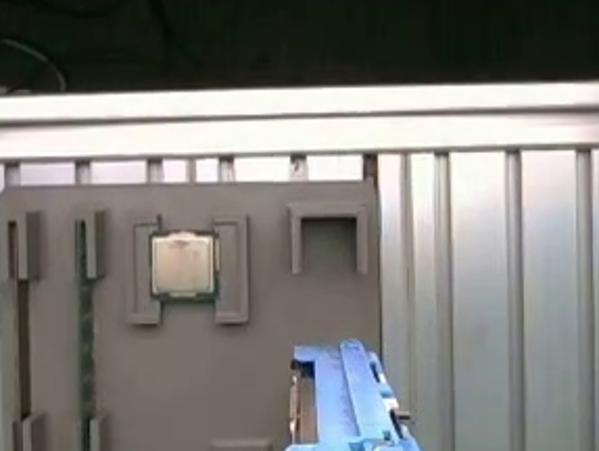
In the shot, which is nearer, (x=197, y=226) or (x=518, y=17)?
(x=197, y=226)

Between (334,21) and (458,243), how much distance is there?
0.898 metres

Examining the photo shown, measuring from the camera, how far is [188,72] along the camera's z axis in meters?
1.295

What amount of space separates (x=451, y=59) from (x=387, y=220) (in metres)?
0.899

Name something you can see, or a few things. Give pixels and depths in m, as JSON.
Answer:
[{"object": "grey fixture plate", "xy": [188, 333], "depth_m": 0.451}]

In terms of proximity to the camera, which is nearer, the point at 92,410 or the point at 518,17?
the point at 92,410

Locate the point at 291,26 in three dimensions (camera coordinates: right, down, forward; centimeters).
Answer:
(-1.3, -31.3, 129.5)

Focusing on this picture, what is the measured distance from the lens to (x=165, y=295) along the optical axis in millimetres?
442

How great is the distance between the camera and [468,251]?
461mm

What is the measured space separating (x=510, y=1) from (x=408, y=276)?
3.149 feet

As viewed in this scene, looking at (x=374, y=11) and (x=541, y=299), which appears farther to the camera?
(x=374, y=11)

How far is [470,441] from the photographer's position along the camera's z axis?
1.519 feet

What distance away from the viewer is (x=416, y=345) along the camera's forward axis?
1.516 ft

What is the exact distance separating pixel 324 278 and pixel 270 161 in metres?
0.071

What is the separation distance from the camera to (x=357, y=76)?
1.300 m

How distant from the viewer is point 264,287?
451 millimetres

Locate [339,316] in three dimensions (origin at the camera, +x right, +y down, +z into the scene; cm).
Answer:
(2.2, 5.0, 45.3)

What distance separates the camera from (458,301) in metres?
0.461
